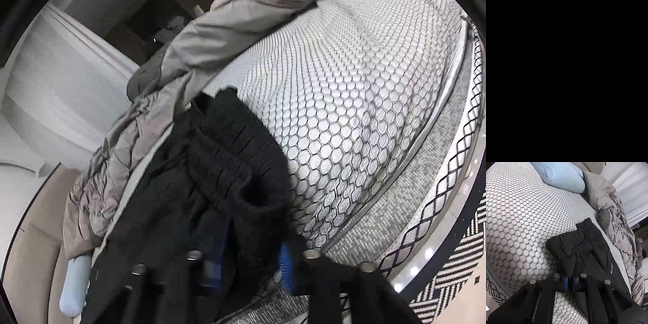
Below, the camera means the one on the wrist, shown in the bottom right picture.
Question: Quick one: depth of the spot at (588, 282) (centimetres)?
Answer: 7.0

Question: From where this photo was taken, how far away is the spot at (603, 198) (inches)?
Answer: 20.3

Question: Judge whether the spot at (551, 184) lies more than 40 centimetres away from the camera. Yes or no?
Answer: no

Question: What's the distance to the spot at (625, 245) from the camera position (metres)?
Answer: 0.677

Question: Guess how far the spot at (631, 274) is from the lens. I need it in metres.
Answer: 0.653

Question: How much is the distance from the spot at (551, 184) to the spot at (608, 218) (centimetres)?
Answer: 44.7

